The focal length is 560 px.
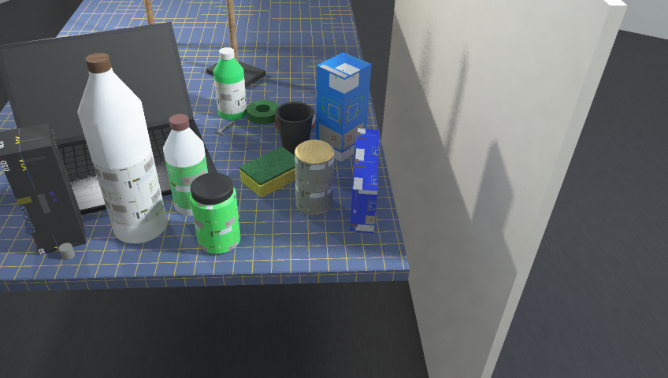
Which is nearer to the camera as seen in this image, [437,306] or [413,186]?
[437,306]

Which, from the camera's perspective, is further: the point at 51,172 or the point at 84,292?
the point at 84,292

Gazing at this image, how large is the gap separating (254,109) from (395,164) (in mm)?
882

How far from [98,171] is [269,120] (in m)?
0.44

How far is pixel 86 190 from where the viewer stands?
1.01 metres

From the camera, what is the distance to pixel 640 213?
6.901ft

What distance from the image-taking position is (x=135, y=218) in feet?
2.94

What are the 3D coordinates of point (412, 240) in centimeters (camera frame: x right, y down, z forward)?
(24.2, 15.9, 174.1)

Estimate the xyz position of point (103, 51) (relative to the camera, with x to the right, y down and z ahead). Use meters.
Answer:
(-0.462, -0.276, 1.129)

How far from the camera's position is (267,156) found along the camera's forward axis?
1.06m

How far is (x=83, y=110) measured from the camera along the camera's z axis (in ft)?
2.57

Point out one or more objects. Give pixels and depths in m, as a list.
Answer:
- jar [215, 213]: 0.852 m
- sponge [269, 172]: 1.028 m
- box [342, 102]: 1.033 m

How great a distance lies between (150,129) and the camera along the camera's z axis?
3.822ft

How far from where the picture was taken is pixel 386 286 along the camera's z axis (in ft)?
5.89

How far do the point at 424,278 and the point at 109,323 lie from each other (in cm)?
92.9

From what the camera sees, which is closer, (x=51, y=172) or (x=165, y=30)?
(x=51, y=172)

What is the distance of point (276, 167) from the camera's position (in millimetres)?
1039

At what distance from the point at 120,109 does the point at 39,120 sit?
419mm
